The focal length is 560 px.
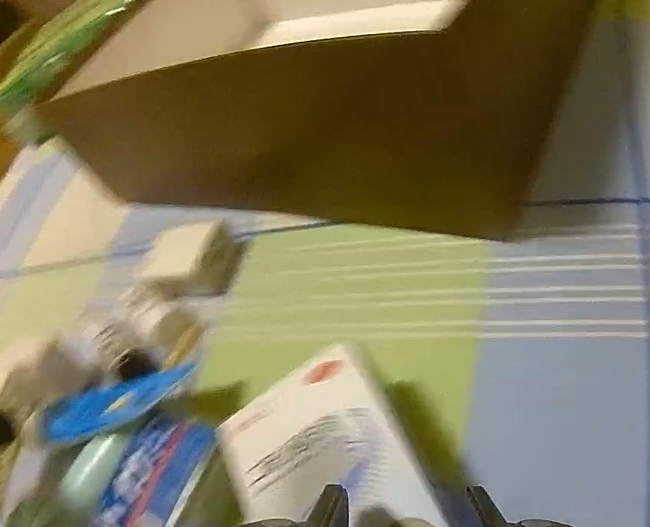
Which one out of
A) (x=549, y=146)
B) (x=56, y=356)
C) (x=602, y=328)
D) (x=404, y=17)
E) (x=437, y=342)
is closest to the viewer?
(x=602, y=328)

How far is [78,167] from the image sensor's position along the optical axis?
56.4cm

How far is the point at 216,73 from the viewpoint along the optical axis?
25.3 cm

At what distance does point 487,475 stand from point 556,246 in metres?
0.112

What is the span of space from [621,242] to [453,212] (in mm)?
79

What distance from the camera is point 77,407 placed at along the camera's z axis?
0.949 feet

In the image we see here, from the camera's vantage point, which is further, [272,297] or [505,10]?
[272,297]

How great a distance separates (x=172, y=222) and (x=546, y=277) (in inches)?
10.53

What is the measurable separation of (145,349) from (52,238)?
0.842ft

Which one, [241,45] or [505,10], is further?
[241,45]

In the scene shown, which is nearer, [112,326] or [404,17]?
[112,326]

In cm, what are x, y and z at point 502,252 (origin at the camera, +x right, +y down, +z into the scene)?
(8.3, -0.6, 25.9)

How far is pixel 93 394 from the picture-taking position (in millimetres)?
295

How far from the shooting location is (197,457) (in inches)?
8.90

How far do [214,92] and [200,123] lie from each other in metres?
0.034

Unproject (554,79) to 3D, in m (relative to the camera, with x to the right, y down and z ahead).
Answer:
(0.122, -0.107, 0.287)

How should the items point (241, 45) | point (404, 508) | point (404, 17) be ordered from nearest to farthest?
point (404, 508) → point (404, 17) → point (241, 45)

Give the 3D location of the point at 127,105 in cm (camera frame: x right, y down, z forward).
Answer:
(-11.7, -9.6, 31.5)

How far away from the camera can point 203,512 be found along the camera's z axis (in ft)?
0.728

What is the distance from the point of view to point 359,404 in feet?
0.570

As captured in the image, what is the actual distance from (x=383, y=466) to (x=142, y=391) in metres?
0.156

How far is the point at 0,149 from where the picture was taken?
122.8 centimetres

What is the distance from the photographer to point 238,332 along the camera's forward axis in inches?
12.05
